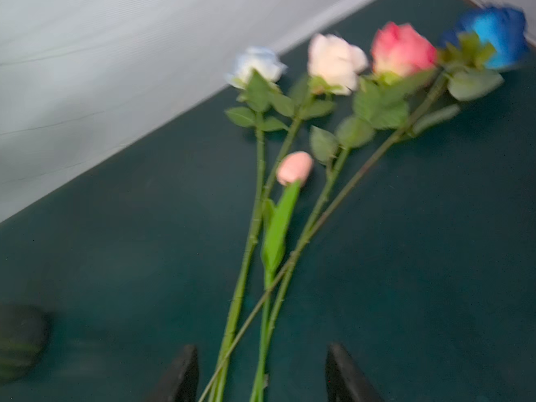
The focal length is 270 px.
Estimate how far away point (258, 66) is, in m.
0.43
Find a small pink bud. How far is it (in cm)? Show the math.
Pixel: (294, 166)
Opposite edges: (286, 185), (304, 152)
Apparent size = √((304 - 286)² + (185 - 152)²) = 38 px
Physical size ≈ 4.8 cm
Distance from the camera = focal length × physical size / apparent size = 270 × 4.8 / 38 = 34.1 cm
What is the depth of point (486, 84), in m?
0.29
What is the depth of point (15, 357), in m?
0.39
